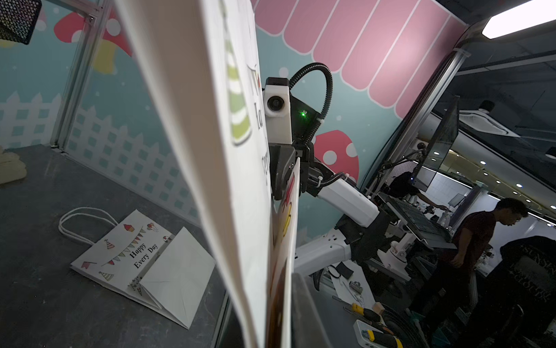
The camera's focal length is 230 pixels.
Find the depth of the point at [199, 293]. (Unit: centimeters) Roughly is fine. Somewhere near 56cm.
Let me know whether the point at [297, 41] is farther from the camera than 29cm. yes
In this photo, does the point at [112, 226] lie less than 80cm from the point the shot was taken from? yes
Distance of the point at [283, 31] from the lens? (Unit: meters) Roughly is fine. Its depth is about 0.67m.
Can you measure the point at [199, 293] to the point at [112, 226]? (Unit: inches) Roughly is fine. Somewhere around 11in.
